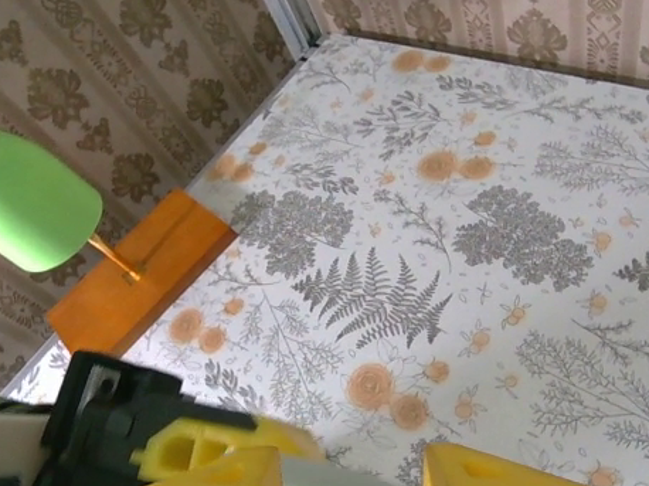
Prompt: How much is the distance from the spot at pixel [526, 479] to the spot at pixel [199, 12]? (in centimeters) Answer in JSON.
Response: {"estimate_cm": 74.2}

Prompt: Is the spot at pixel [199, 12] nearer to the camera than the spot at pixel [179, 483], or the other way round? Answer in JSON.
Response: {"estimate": "spot at pixel [179, 483]"}

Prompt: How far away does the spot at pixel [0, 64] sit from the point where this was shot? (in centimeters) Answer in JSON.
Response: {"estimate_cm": 57.8}

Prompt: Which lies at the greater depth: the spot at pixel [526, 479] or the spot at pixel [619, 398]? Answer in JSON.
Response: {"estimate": "spot at pixel [619, 398]"}

